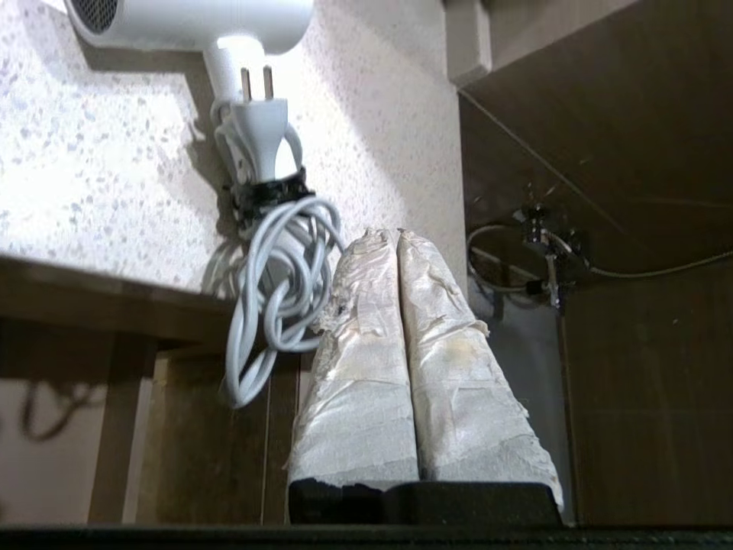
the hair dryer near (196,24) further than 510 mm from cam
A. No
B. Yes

A.

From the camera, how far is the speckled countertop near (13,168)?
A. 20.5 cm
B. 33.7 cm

A.

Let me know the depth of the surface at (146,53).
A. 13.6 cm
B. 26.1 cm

B.

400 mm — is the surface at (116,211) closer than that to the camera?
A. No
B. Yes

B.

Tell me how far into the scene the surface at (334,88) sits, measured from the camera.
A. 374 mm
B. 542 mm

A.

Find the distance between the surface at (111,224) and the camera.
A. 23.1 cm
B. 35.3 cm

A.

